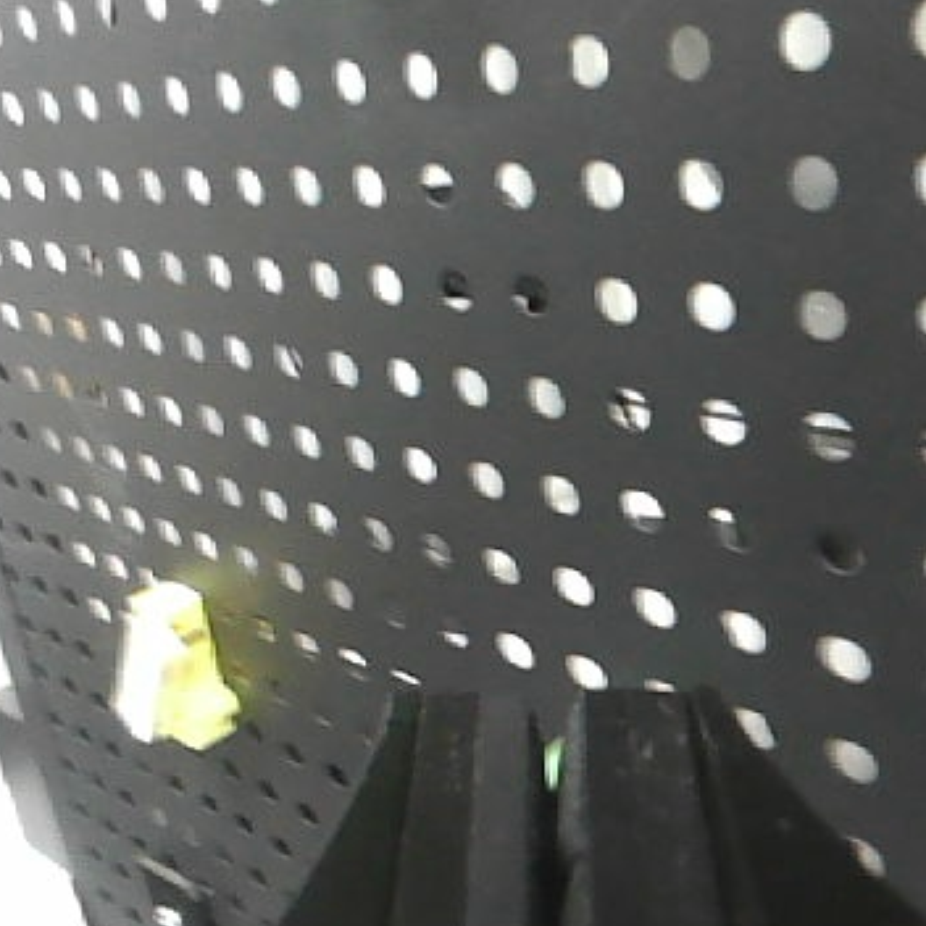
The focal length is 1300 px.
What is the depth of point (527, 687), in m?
0.229
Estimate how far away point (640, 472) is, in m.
0.196
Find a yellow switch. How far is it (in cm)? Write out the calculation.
Pixel: (169, 690)
Edge pixels: (116, 688), (213, 655)
Apparent size = √((213 − 116)² + (688 − 655)²) = 102 px
True size ≈ 2.3 cm
Depth = focal length × true size ÷ apparent size = 1300 × 2.3 ÷ 102 = 29.3 cm
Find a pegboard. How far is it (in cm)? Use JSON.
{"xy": [811, 285], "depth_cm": 16.7}
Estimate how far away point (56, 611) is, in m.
0.359
